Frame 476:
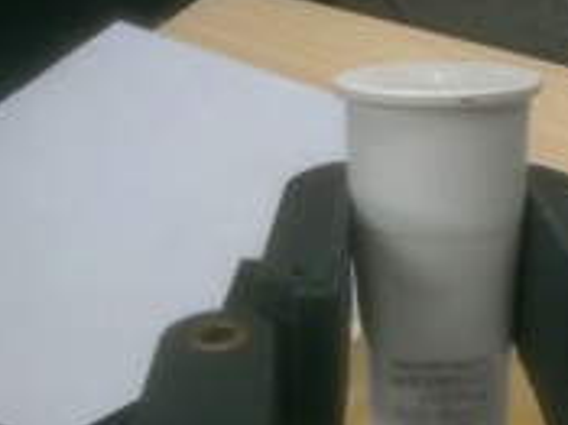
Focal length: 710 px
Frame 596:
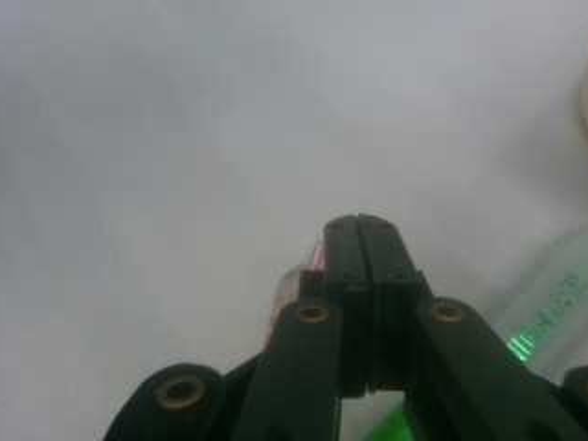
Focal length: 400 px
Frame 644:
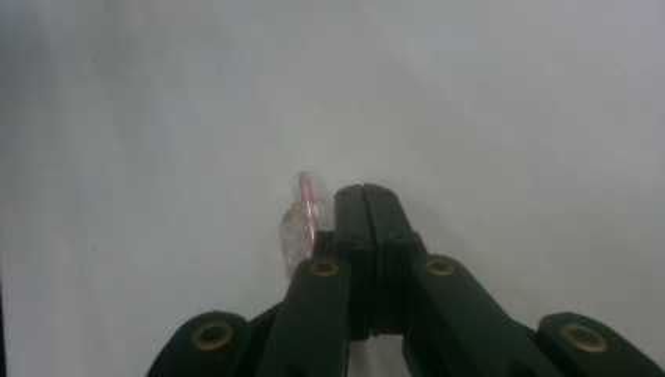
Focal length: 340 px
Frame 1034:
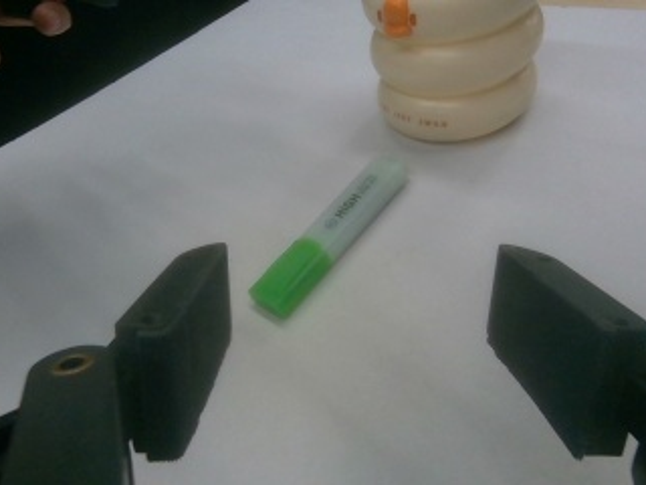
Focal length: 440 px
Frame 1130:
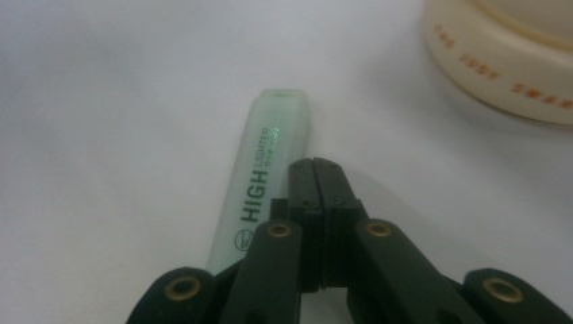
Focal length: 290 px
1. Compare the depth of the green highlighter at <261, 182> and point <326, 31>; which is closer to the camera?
the green highlighter at <261, 182>
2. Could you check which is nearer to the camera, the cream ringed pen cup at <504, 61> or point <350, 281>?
point <350, 281>
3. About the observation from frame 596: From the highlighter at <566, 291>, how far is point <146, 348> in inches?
about 5.5 in
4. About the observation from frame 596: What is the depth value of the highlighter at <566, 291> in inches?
about 4.5 in
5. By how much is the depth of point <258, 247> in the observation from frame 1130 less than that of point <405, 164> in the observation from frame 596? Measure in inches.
4.1 in
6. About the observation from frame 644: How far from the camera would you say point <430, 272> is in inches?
about 2.7 in
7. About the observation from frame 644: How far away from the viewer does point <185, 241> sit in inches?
about 4.7 in
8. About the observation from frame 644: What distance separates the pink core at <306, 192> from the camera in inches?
about 4.8 in
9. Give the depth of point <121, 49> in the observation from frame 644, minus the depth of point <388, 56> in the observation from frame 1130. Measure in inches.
1.0 in
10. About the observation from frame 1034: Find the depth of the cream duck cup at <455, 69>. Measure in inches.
about 9.5 in
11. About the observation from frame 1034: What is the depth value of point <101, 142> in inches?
about 15.6 in
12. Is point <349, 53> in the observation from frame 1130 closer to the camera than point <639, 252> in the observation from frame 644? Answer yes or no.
no
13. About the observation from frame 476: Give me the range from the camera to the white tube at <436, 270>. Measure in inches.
about 3.1 in
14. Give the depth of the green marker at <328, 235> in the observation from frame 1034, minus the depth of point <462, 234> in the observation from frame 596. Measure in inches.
3.3 in
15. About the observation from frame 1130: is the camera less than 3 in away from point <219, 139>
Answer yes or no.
no
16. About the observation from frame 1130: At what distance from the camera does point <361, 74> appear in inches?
about 5.3 in
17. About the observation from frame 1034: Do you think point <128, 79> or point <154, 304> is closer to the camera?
point <154, 304>
